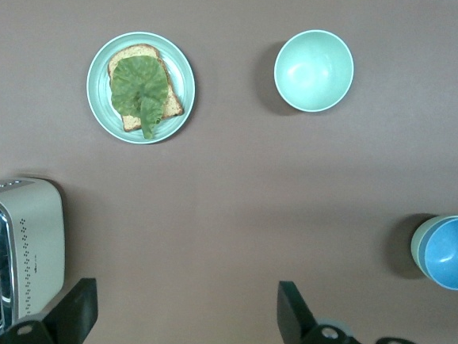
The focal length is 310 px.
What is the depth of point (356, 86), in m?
0.57
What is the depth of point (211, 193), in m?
0.61
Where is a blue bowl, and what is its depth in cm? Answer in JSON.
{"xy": [436, 238], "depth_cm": 59.7}
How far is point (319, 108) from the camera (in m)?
0.54
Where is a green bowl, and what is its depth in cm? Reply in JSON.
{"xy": [314, 65], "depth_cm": 56.0}
